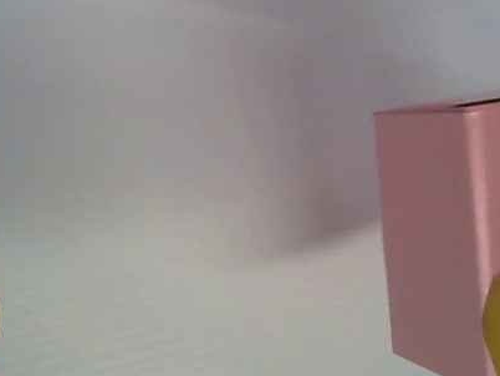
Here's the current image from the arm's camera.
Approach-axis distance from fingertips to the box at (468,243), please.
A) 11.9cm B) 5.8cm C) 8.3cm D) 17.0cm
B
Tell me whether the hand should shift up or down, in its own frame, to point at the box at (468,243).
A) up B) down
B
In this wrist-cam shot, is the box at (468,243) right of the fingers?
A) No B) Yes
B
